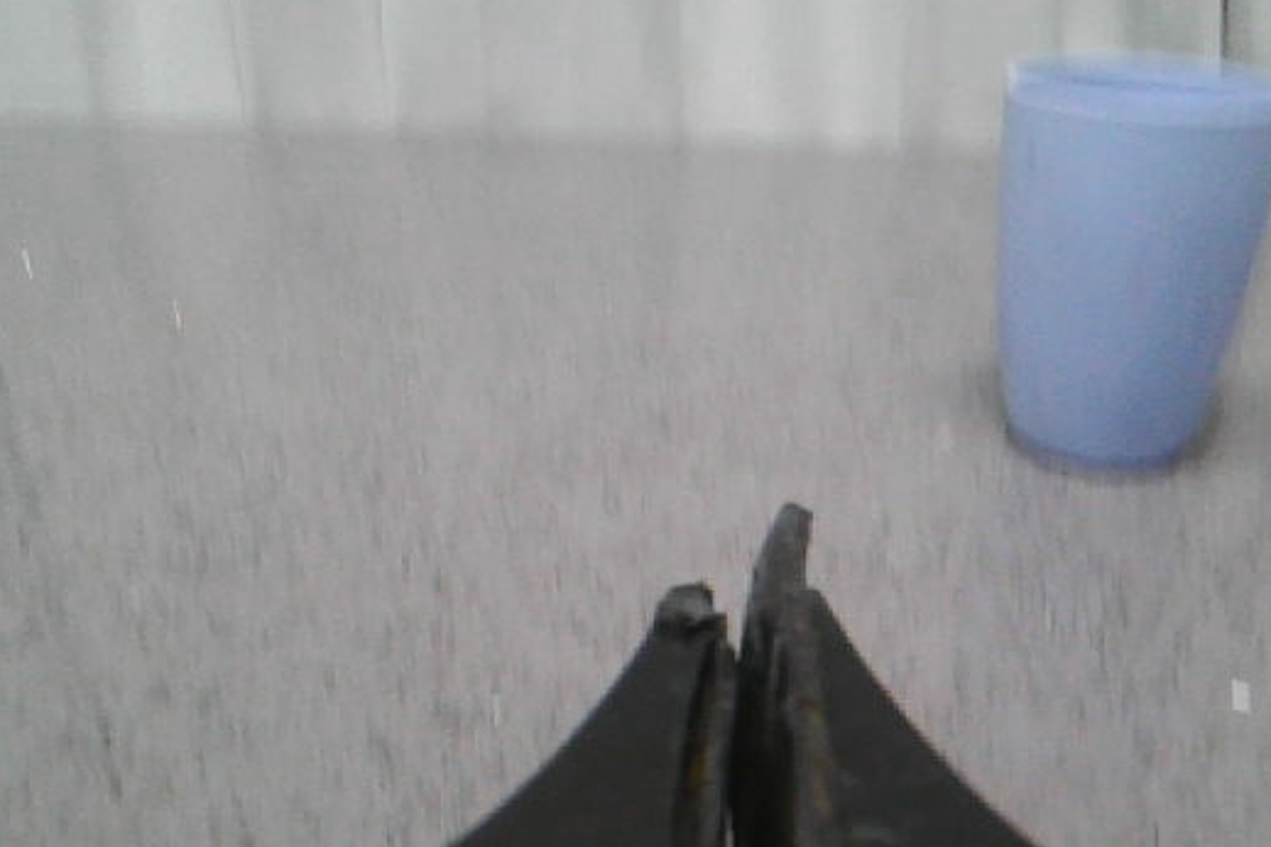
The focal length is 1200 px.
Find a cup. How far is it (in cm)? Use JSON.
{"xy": [1137, 263], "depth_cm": 32.3}
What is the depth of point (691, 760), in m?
0.087
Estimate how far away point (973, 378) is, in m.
0.429
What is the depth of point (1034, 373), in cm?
35.7
